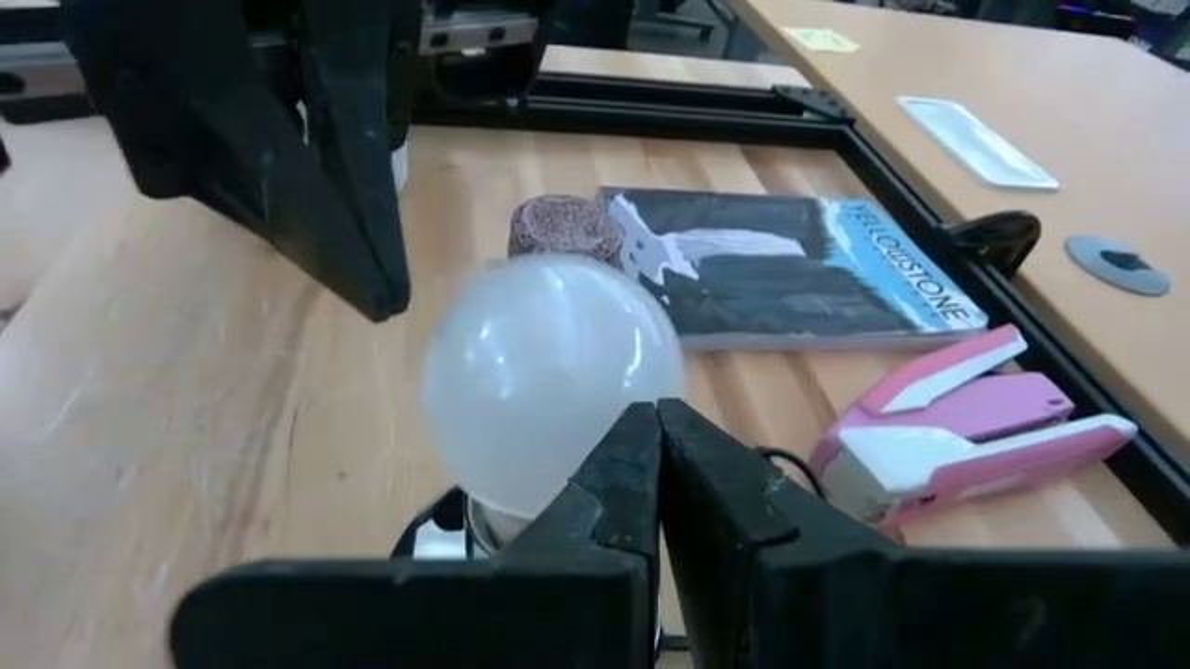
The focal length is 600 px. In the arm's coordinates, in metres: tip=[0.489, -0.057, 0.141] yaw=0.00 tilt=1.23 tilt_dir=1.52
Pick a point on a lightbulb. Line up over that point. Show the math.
Lightbulb: at (547, 381)
Where the gripper would land: below the picture
Error right in the picture ≈ -0.020 m
Error up in the picture ≈ 0.013 m
Picture right, in the arm's axes = (cos(yaw), sin(yaw)) = (cos(0.00), sin(0.00)) = (1.000, 0.000)
Picture up, in the arm's axes = (-sin(yaw), cos(yaw)) = (0.000, 1.000)
Move = error right × picture right + error up × picture up = -0.020 × (1.000, 0.000) + 0.013 × (0.000, 1.000) = (-0.020, 0.013) m
Target = tip + move = (0.489, -0.057) + (-0.020, 0.013) = (0.469, -0.044) m
Length of the move = √((-0.020)² + 0.013²) = 0.024 m
Lined up before moving (within 0.02 m)? 0.024 ≥ 0.02, so no
